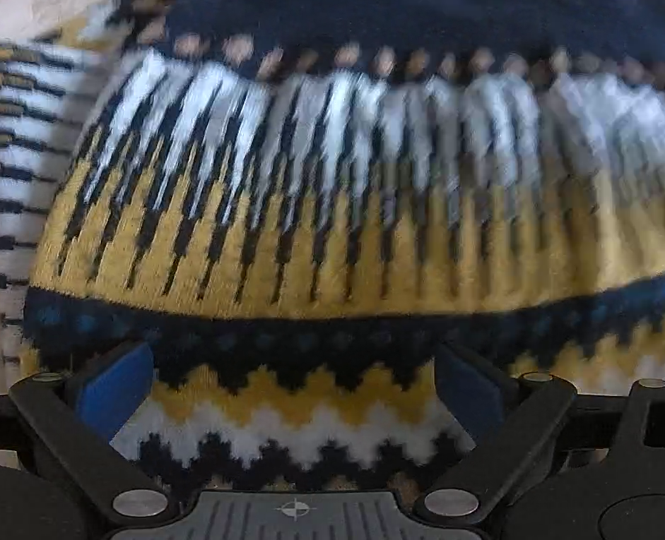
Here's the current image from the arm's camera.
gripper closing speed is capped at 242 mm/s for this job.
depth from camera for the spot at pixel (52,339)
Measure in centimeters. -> 12.6cm.
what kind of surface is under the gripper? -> a soft patterned knit
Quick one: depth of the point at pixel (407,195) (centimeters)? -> Roughly 16.5cm from the viewpoint.
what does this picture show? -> a gripper with two blue-padded fingers is over a patterned knit fabric in navy, mustard yellow and white.
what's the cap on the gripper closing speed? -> the closing speed is capped at 242 mm/s.
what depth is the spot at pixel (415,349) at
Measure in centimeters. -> Around 14.7cm.
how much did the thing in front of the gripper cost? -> can't tell from the photo
